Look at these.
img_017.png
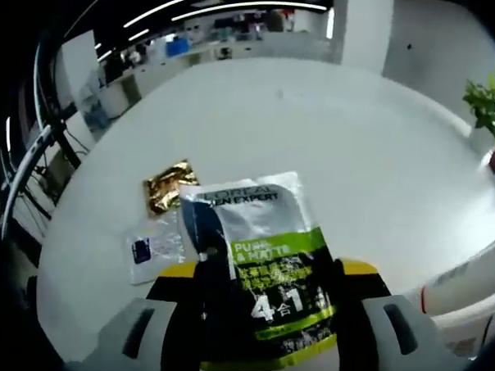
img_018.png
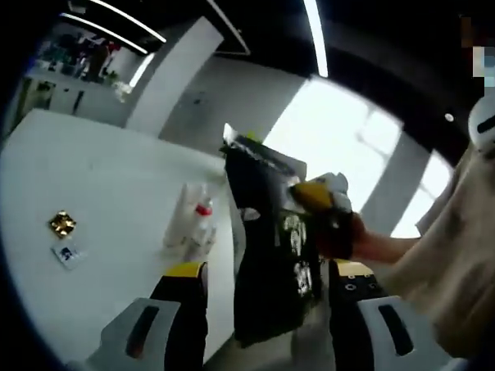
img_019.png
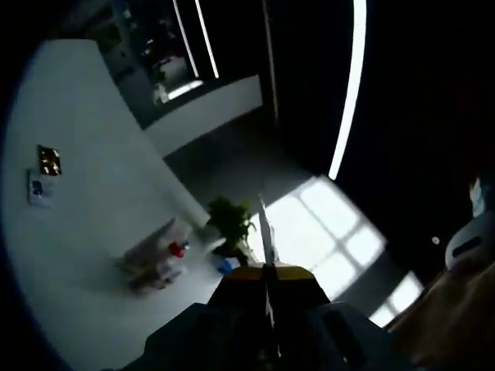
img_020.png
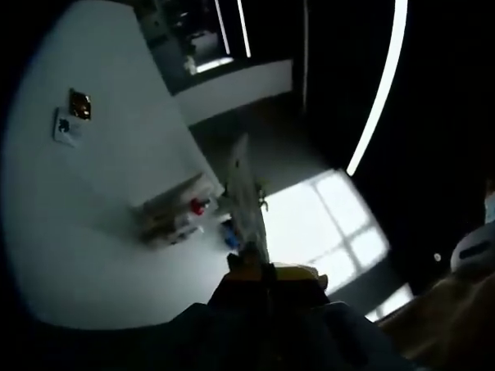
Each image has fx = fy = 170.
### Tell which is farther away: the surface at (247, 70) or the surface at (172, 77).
surface at (247, 70)

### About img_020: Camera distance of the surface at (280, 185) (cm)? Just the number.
273.3

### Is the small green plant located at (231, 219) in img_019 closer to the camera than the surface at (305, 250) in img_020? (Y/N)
Y

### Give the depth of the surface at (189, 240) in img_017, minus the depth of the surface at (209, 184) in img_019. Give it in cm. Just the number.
-288.9

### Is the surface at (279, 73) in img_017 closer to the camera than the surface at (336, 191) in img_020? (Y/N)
Y

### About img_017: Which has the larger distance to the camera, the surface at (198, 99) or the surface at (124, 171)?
surface at (198, 99)

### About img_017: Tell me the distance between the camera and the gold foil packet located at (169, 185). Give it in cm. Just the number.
18.1

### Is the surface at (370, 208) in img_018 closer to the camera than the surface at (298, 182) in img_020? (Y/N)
Y

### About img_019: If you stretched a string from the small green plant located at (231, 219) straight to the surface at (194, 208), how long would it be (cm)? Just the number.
42.8

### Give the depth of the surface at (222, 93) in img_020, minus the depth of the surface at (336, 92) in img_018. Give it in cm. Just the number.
45.3

